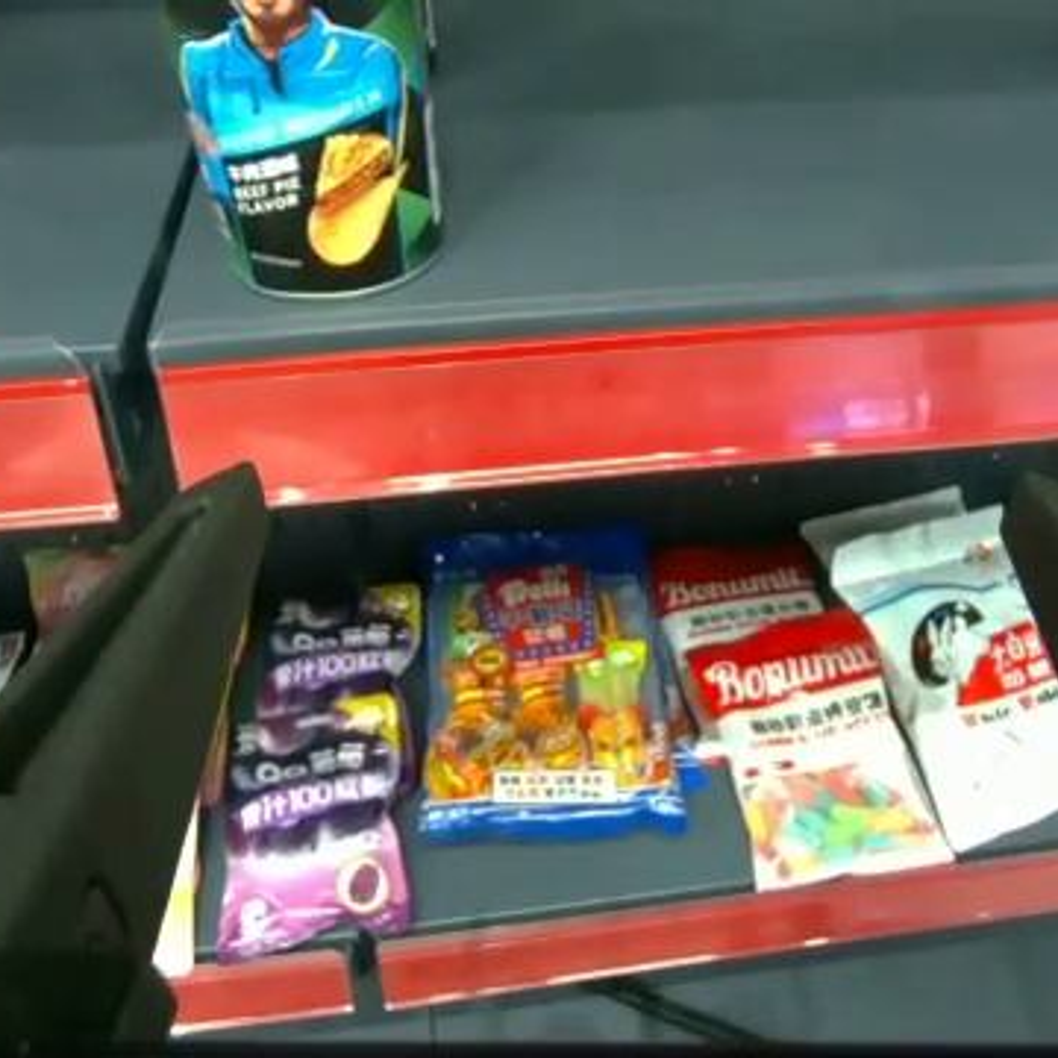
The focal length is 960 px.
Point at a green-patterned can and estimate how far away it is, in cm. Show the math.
Pixel: (307, 72)
Endpoints: (201, 151), (430, 137)
Size in pixels = sqrt((430 - 201)^2 + (151 - 137)^2) = 229 px
Actual size ≈ 5.7 cm
Depth = focal length * actual size / size in pixels = 960 * 5.7 / 229 = 23.9 cm
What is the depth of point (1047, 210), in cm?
30.7
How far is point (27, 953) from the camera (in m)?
0.064
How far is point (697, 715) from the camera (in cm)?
61.5
